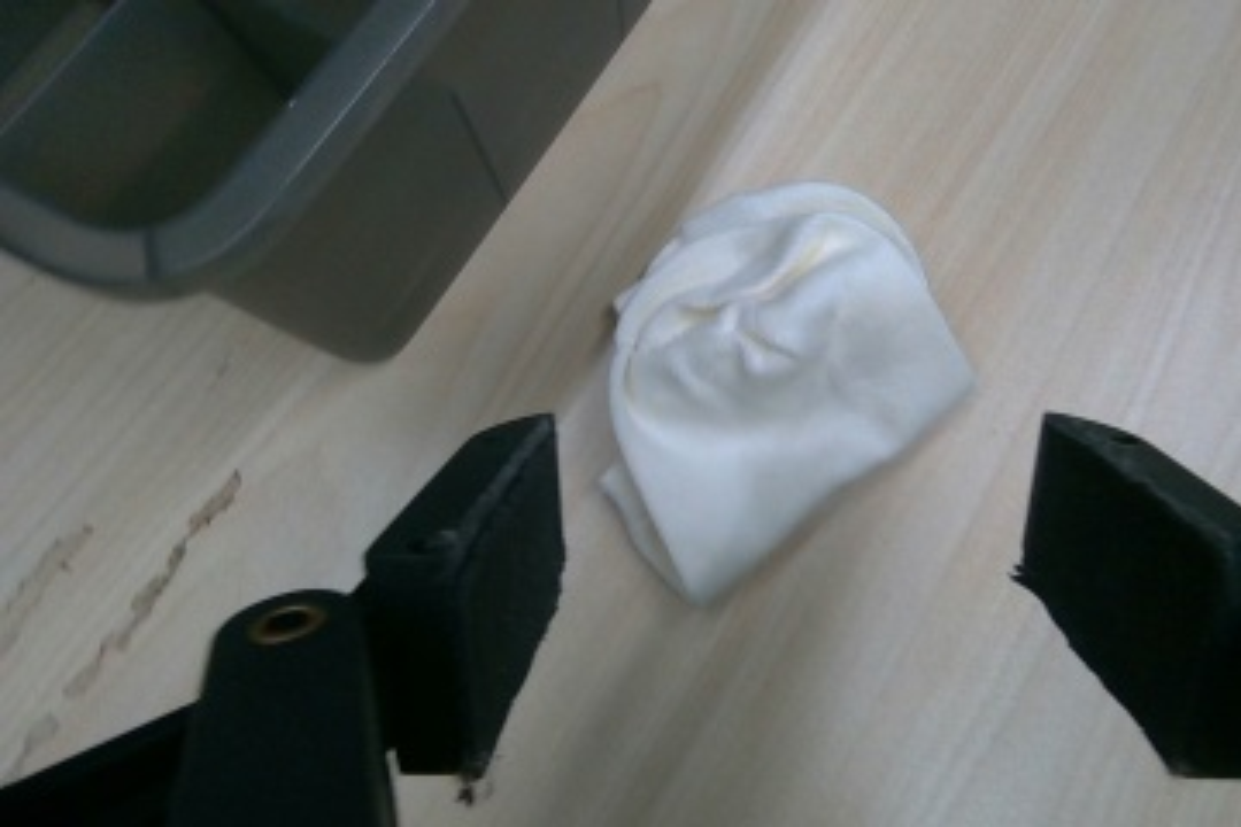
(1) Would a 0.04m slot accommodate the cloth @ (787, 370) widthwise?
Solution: No
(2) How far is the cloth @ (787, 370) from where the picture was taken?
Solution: Maybe 17.1cm.
